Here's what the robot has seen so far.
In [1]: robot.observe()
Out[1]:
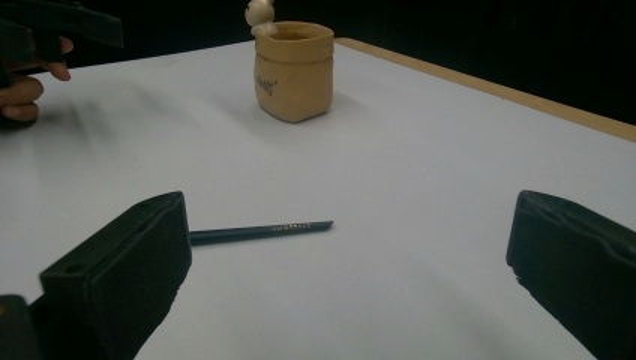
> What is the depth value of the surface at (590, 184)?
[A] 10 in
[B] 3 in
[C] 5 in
[A]
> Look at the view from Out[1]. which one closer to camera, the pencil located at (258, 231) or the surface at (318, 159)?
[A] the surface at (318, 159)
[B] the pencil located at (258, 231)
[B]
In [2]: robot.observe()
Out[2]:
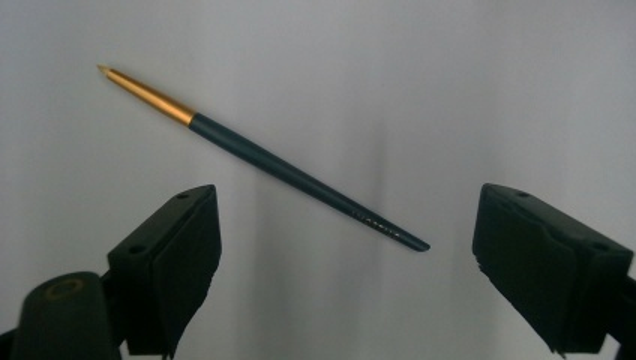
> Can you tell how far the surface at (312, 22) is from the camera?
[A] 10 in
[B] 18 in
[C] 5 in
[C]
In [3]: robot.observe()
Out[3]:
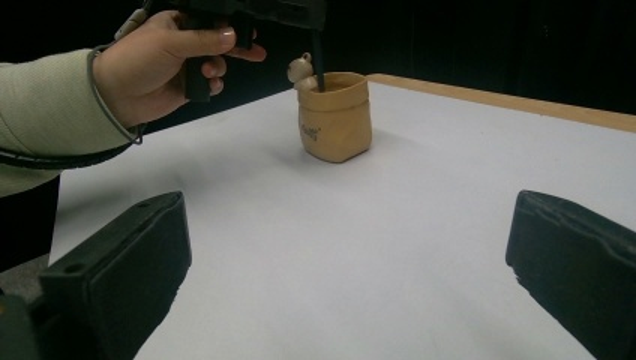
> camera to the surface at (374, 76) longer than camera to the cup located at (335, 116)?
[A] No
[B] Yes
[B]
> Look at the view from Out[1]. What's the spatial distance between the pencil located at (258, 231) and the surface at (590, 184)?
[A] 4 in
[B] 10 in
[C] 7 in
[B]
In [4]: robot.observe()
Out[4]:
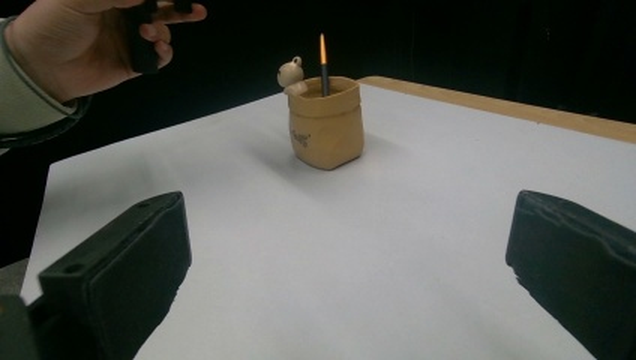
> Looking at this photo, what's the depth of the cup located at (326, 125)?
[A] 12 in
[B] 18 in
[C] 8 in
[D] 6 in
[A]
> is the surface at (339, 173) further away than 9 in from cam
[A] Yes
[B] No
[A]
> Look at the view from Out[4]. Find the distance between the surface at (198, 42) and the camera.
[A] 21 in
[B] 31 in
[B]
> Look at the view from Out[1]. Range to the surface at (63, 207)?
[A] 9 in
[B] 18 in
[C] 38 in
[A]
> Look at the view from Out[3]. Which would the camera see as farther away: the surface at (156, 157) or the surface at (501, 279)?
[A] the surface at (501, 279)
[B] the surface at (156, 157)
[B]
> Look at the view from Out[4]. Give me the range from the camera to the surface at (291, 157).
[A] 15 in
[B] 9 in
[A]
